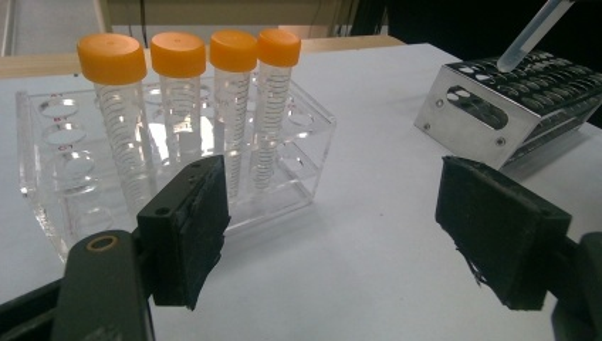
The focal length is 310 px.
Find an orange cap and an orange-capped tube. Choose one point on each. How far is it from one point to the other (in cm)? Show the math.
Orange cap: at (110, 51), depth ≈ 10.5 cm
Orange-capped tube: at (176, 46), depth ≈ 11.8 cm
Gap in the image plane ≈ 1.9 cm
Depth gap = 11.8 - 10.5 = 1.3 cm
Distance = sqrt(gap in the image plane^2 + depth gap^2) = sqrt(1.9^2 + 1.3^2) = 2.3 cm
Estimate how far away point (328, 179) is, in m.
0.261
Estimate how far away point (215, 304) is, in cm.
16.7
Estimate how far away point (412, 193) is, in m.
0.266
